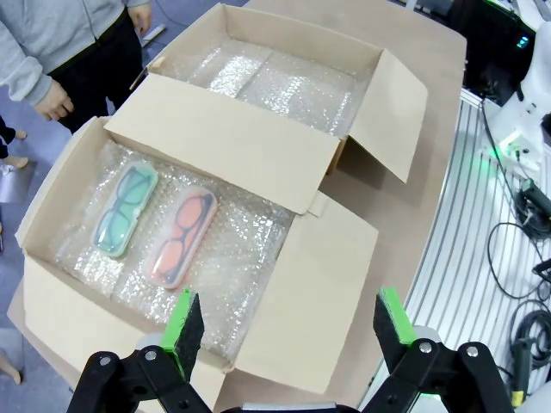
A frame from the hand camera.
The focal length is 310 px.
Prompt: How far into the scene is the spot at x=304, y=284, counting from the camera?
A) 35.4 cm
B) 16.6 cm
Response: A

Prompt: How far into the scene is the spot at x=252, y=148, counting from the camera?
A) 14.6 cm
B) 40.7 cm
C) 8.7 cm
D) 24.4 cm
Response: B

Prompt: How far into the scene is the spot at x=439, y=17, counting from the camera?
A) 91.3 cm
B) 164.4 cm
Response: B

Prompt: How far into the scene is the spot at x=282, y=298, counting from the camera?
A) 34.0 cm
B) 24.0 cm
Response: A

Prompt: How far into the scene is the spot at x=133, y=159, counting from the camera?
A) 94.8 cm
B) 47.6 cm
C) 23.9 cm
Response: B

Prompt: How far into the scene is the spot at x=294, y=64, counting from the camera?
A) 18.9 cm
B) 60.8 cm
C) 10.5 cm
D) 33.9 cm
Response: B

